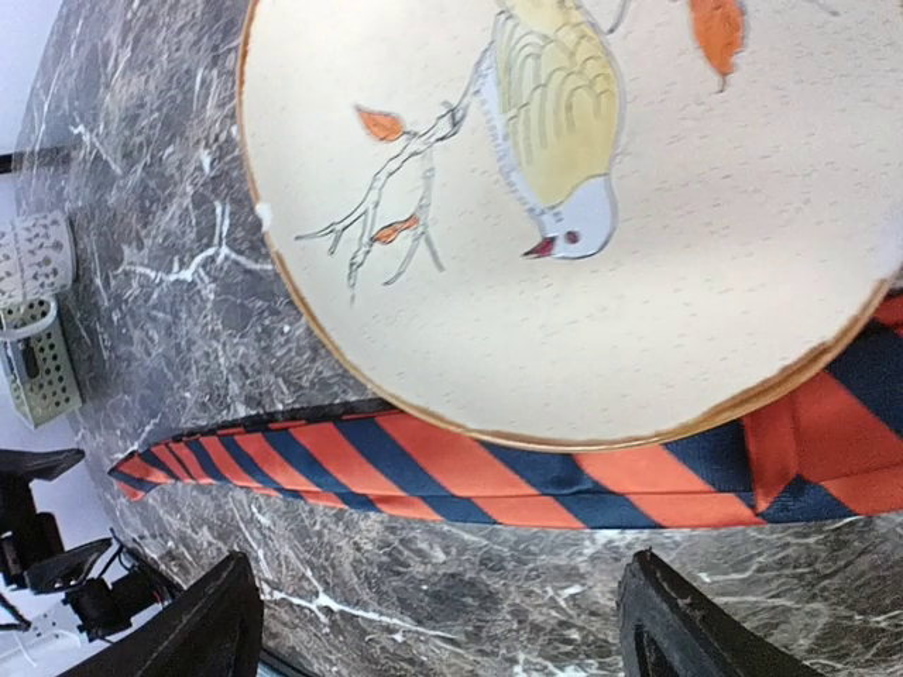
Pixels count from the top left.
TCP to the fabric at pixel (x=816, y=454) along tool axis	0.6cm.
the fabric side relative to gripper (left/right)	Right.
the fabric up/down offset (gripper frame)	2.5cm up.
